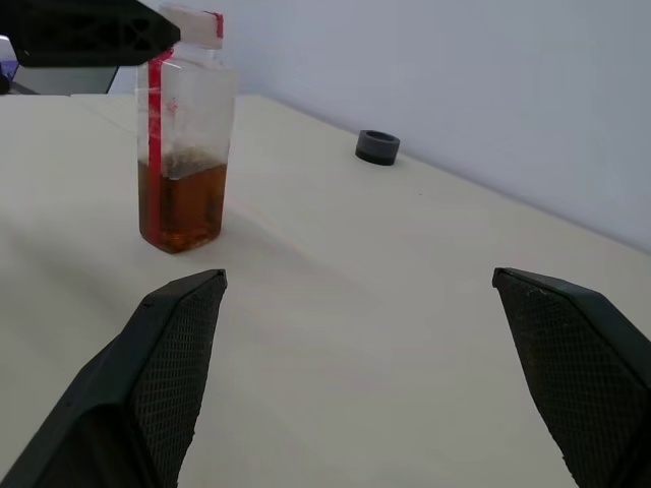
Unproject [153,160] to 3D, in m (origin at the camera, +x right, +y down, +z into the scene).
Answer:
(-0.111, -0.056, 0.259)

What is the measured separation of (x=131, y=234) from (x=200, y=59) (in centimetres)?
13.6

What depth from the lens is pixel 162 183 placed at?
10.46 inches

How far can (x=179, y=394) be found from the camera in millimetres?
70

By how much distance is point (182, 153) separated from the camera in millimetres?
262

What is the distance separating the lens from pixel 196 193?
0.284 metres

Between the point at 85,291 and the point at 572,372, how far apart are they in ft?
0.794

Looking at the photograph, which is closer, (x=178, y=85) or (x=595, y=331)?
(x=595, y=331)

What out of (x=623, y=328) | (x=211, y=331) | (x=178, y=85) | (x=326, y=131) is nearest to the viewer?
(x=623, y=328)

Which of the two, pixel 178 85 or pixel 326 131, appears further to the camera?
pixel 326 131

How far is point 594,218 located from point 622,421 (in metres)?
0.578

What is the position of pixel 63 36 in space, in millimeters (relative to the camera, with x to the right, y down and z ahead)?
(-100, -81, 151)

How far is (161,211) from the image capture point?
275 mm

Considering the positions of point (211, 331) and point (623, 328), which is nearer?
point (623, 328)

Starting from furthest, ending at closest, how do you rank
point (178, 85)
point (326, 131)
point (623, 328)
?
point (326, 131), point (178, 85), point (623, 328)

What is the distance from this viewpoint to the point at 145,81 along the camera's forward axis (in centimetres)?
23.5

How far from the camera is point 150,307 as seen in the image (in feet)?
0.241

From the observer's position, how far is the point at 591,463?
0.218ft

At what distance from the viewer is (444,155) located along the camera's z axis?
640 mm

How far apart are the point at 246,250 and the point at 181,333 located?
24.4cm

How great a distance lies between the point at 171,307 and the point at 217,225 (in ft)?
0.820

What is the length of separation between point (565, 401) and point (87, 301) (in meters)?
0.232

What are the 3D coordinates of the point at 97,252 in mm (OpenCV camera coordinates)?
(-151, 5, 265)
